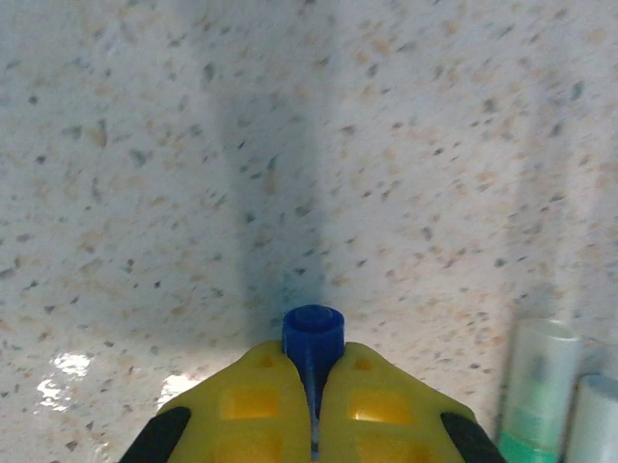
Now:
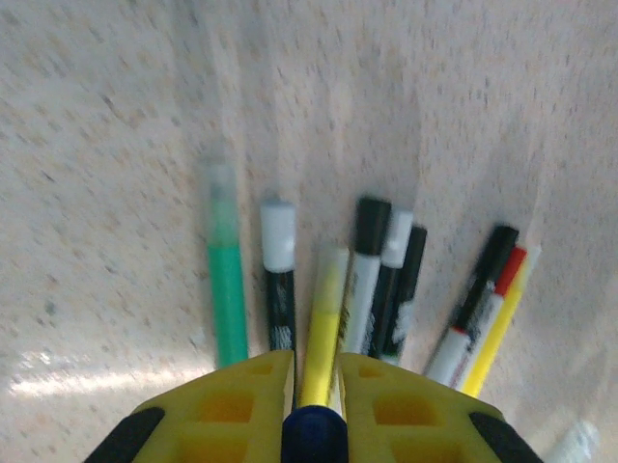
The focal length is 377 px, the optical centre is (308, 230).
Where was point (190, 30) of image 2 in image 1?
[549, 141]
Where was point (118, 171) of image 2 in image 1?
[415, 322]
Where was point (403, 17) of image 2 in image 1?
out of view
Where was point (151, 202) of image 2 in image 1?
[443, 364]
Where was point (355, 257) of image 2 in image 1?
out of view
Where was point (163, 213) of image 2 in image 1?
[453, 380]
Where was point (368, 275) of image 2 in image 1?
out of view
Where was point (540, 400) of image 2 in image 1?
out of view
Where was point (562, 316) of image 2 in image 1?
out of view
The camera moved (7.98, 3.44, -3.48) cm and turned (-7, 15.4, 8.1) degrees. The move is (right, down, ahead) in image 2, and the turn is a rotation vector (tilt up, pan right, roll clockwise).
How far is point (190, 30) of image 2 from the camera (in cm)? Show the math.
Same point in image 1: (549, 141)
Lens distortion: small
Without the rotation = (549, 141) rotated by (7, -15.4, -8.1) degrees = (415, 80)
Disparity in x = 415 - 190 = 225 px
Pixels from centre = 415 - 308 = 107 px
Depth = (focal length × move right - pixels from centre × move ahead) / disparity = (377 × 7.98 - 107 × (-3.48)) / 225 = (3008.46 - (-372.36)) / 225 = 3380.82 / 225 = 15.0 cm
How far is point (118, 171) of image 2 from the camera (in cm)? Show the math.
Same point in image 1: (415, 322)
Lens distortion: small
Without the rotation = (415, 322) rotated by (7, -15.4, -8.1) degrees = (318, 264)
Disparity in x = 318 - 118 = 200 px
Pixels from centre = 318 - 308 = 10 px
Depth = (focal length × move right - pixels from centre × move ahead) / disparity = (377 × 7.98 - 10 × (-3.48)) / 200 = (3008.46 - (-34.8)) / 200 = 3043.26 / 200 = 15.2 cm
